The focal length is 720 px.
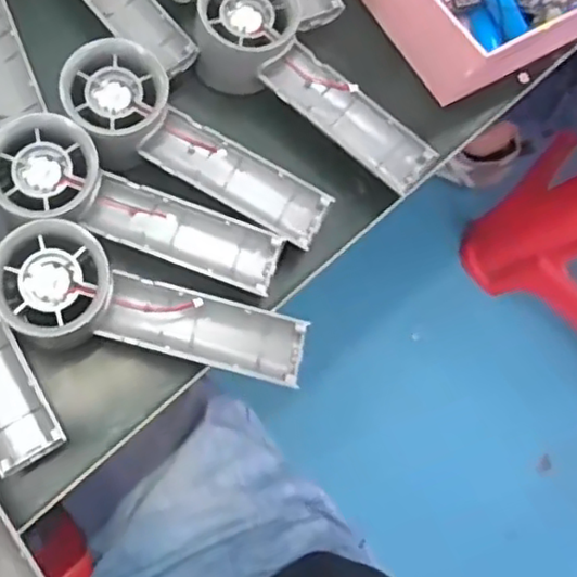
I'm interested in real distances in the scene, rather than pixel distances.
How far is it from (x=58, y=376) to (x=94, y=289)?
6.8cm

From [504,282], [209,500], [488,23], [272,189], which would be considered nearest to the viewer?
[272,189]

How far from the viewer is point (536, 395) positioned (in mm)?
1252

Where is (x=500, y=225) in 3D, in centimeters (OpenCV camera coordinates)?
(31.0, -10.4, 117.3)

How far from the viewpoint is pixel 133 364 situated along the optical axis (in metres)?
0.386

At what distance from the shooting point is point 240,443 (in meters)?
0.569

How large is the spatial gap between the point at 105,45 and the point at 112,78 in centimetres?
1.8

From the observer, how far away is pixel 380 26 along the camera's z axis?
46.7cm

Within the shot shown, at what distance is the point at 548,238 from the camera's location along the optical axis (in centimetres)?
110.7

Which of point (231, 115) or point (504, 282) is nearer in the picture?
point (231, 115)

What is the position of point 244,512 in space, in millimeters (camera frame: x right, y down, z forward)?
(-35, 155, 534)

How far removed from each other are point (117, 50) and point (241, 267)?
134mm

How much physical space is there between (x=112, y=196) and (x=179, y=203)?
0.037 metres

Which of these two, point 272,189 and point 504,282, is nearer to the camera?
point 272,189

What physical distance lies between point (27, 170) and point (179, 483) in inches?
11.14

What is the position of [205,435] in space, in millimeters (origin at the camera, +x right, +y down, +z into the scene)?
(-65, 107, 551)

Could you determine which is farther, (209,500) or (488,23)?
(209,500)

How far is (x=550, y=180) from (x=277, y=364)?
0.800m

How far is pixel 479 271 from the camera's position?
125.9 cm

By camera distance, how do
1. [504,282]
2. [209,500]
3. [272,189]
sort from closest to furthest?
[272,189] → [209,500] → [504,282]

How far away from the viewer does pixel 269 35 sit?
398mm

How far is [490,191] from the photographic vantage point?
49.52 inches

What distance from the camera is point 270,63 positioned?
404 mm
